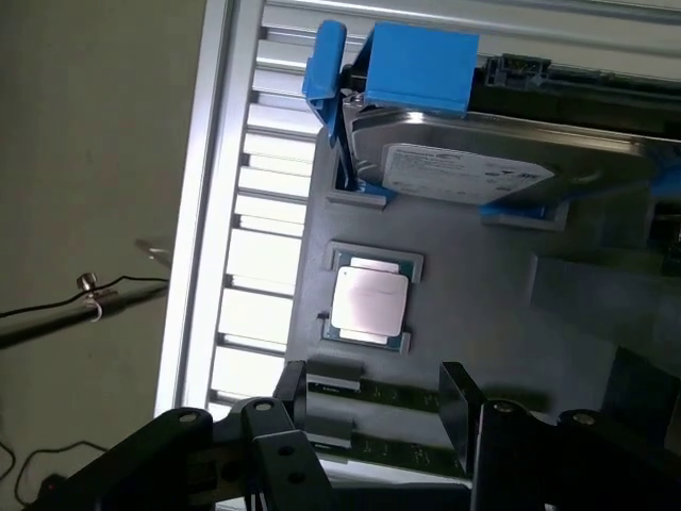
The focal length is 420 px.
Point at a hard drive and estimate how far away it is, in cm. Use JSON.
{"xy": [468, 170], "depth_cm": 15.9}
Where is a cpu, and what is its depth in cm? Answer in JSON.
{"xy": [369, 302], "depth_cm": 24.6}
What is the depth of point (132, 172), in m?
1.13
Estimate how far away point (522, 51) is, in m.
0.25
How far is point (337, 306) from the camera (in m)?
0.25
